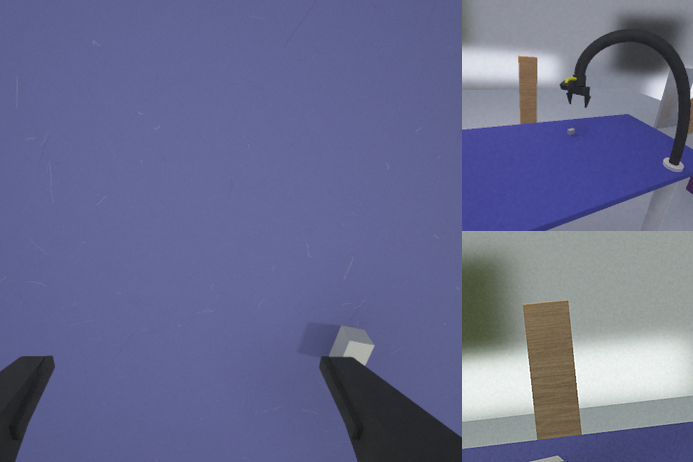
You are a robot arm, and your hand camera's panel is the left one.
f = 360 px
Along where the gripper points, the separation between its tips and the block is 0.211 m.
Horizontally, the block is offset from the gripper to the right.
